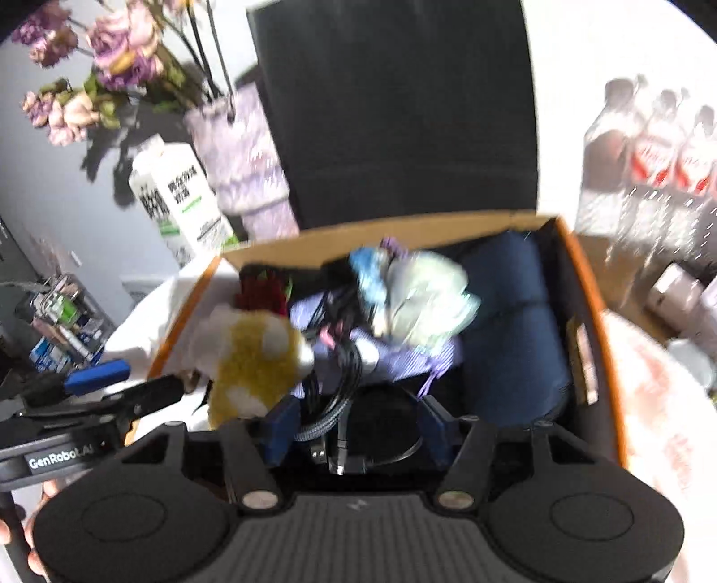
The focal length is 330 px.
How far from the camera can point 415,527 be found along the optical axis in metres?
0.046

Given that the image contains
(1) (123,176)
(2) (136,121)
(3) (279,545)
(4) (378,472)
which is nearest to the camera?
(3) (279,545)

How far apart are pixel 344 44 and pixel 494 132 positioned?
14.8cm

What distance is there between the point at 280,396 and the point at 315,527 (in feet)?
0.521

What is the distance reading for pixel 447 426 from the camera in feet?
0.341

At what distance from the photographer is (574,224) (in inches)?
13.71

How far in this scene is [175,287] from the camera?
31.8 centimetres

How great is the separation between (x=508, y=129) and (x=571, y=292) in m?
0.136

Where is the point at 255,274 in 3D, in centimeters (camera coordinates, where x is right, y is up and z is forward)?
(-9.7, 4.4, 29.5)

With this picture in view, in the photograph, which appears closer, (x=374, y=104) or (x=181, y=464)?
(x=181, y=464)

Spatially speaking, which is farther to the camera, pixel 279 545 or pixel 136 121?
pixel 136 121

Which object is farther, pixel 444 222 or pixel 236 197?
pixel 236 197

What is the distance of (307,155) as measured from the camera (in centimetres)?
30.0

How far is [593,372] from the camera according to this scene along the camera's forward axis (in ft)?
0.491

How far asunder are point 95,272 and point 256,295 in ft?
4.031

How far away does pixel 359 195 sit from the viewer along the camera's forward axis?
1.037 ft

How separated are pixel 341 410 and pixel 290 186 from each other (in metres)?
0.255

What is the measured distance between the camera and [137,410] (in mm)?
135

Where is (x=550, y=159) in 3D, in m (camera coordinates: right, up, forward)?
(0.218, 0.187, 0.304)

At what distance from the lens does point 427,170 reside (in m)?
0.272

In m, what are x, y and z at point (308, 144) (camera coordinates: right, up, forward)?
(-0.050, 0.174, 0.291)

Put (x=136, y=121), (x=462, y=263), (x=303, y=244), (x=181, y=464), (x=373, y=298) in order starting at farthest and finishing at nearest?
(x=136, y=121)
(x=303, y=244)
(x=462, y=263)
(x=373, y=298)
(x=181, y=464)

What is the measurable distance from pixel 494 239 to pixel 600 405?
0.135m
